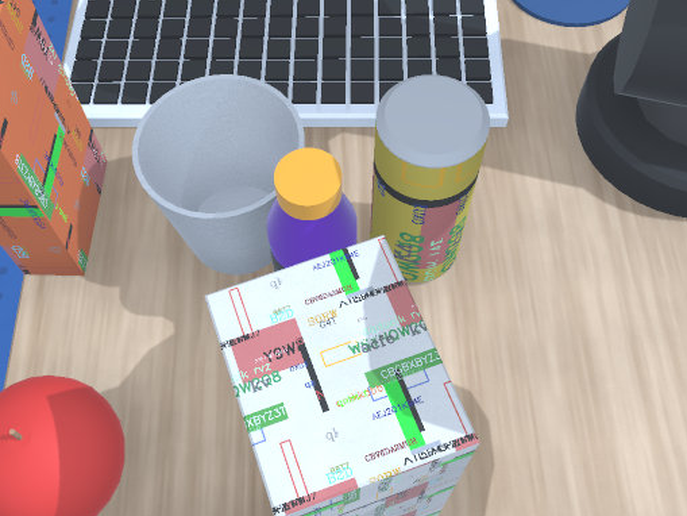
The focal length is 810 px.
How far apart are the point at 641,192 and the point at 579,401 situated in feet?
0.438

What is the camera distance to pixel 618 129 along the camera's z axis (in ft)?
1.609

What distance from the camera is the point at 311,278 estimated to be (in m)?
0.275

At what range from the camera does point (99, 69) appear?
541 mm

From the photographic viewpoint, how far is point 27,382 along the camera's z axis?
39.5cm

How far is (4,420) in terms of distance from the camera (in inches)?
14.80

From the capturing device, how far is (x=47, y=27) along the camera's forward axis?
179.1 centimetres

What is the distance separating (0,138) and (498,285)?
0.286 meters

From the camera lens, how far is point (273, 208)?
380mm

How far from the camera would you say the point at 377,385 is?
0.259m

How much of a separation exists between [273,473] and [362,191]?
0.947ft

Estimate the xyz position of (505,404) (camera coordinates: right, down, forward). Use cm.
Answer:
(8.7, 7.9, 45.3)

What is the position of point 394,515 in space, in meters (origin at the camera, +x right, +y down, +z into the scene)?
(0.019, 0.099, 0.322)

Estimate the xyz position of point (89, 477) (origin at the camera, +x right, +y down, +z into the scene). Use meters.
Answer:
(-0.119, 0.103, 0.379)

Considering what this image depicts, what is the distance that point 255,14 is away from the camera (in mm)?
558
